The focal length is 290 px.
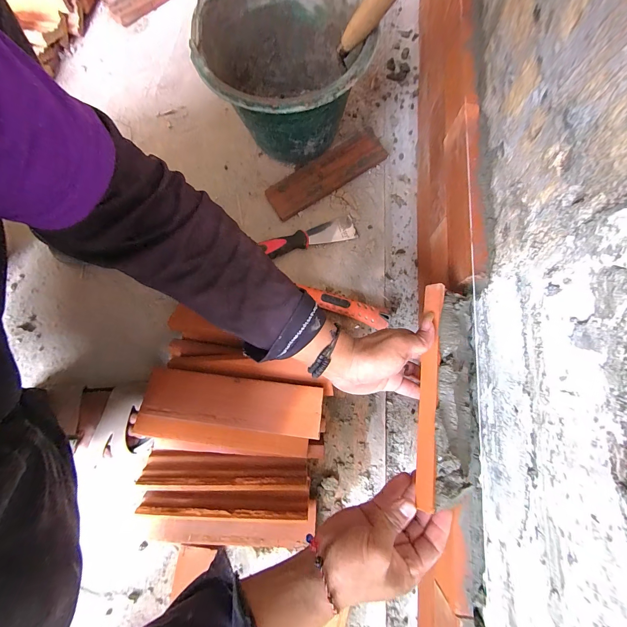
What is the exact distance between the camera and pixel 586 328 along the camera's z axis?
204 millimetres

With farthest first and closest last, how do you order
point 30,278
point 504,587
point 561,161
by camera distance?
point 30,278
point 504,587
point 561,161

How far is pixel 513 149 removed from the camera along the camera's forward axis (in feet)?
0.97

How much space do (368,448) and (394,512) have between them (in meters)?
0.16

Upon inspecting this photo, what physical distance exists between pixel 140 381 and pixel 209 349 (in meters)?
0.14

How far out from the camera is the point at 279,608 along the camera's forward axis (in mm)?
241

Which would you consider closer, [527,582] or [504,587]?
[527,582]

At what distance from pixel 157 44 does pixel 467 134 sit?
716mm

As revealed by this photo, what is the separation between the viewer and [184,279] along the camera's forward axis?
0.26 meters

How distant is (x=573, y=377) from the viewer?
215mm

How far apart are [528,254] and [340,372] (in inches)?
8.30

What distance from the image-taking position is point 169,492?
0.40 meters

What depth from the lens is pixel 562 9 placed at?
243 millimetres

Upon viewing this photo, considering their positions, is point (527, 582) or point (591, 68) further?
point (527, 582)

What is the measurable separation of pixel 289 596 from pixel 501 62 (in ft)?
1.92

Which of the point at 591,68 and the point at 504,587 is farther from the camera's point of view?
the point at 504,587

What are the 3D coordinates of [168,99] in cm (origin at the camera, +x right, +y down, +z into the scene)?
(-30.3, -44.9, 60.7)

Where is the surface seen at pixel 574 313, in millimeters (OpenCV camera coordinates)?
(196, 0, 217)

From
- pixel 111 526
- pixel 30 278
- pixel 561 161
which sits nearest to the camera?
pixel 561 161

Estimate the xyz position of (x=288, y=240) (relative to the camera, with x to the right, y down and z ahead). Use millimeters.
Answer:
(-43, -127, 506)

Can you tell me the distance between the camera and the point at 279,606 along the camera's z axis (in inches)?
9.52

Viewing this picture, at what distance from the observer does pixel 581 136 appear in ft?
0.71

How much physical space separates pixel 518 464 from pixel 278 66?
0.72 metres
